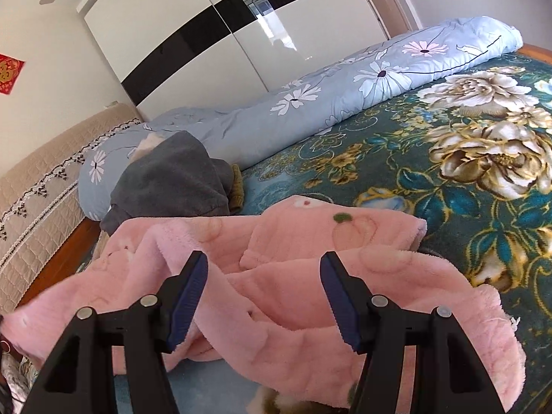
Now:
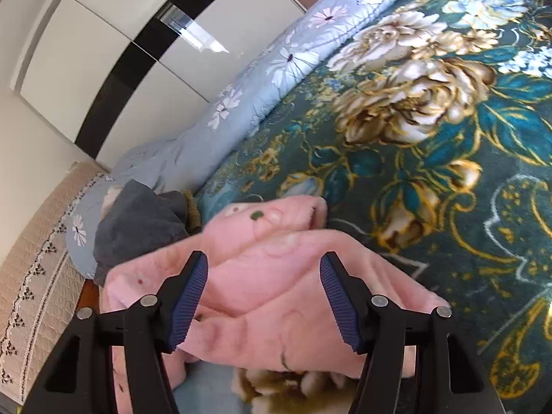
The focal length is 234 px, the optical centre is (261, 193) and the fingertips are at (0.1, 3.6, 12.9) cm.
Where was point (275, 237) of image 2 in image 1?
[370, 249]
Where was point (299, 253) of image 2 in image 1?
[403, 275]
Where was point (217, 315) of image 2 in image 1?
[268, 320]
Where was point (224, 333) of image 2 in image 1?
[277, 345]
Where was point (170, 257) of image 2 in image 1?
[211, 230]
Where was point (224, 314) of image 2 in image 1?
[273, 322]
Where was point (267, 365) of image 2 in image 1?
[321, 397]
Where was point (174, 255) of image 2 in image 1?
[216, 229]
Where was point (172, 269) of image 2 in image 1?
[207, 245]
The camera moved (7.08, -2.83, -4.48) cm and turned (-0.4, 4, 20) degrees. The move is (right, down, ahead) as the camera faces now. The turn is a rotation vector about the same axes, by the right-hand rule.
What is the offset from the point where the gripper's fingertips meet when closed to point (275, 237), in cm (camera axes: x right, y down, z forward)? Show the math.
Same point in image 1: (370, 249)
Lens distortion: too large to triangulate
Depth by eye ≈ 21.4 cm
Right of the camera = (x - centre x) × depth / focal length = (275 - 261) × 21.4 / 234 = 1.3 cm
Down from the camera = (y - centre y) × depth / focal length = (237 - 193) × 21.4 / 234 = 4.0 cm
Offset = (right, down, depth) - fingertips = (1.3, 4.0, 21.4) - (0.1, 3.6, 12.9) = (1.2, 0.4, 8.5) cm
Is that point where the fingertips would close? no
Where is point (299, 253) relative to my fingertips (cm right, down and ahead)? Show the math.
Same point in image 1: (403, 275)
Lens distortion: too large to triangulate
Depth by eye ≈ 18.5 cm
Right of the camera ≈ 3.1 cm
Down from the camera ≈ 4.9 cm
Offset = (right, down, depth) - fingertips = (3.1, 4.9, 18.5) - (0.1, 3.6, 12.9) = (3.0, 1.3, 5.6) cm
Is that point where the fingertips would close? no
